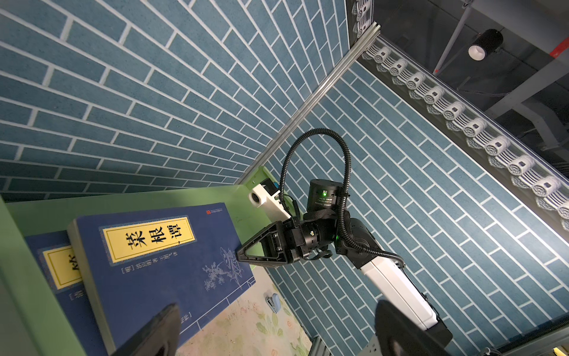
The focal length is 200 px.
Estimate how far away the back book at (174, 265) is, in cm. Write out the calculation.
Real size ≈ 17.4 cm
Edges: (87, 294), (240, 245)
Size in pixels = √((240 − 87)² + (294 − 245)²) = 161 px
Depth = focal length × real size / size in pixels = 200 × 17.4 / 161 = 21.6 cm
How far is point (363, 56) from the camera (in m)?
0.79
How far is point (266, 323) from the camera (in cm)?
69.5
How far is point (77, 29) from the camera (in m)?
0.31
